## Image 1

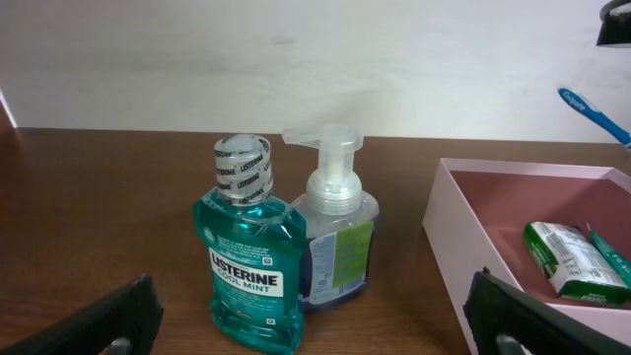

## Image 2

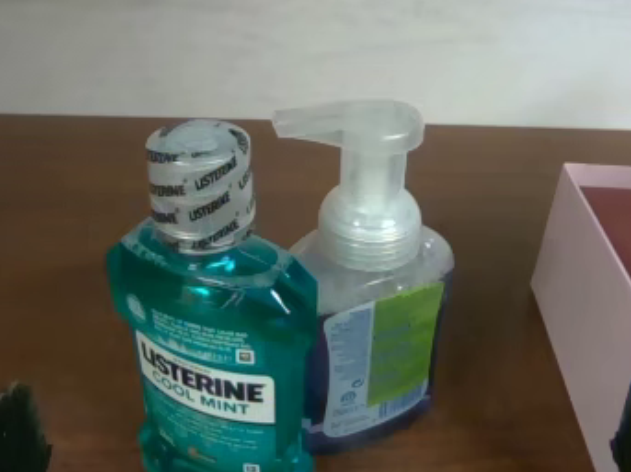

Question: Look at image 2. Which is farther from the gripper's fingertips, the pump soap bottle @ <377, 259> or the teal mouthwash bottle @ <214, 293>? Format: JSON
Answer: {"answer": "pump soap bottle"}

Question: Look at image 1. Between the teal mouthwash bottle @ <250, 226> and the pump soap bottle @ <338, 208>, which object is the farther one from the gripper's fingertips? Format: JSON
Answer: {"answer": "pump soap bottle"}

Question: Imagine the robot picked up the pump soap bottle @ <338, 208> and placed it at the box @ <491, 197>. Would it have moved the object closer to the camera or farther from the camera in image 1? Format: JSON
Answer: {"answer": "farther"}

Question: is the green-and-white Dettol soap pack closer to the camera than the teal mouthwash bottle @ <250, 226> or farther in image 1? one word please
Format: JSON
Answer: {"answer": "farther"}

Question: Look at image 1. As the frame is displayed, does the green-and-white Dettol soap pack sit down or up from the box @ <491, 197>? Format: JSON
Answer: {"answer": "down"}

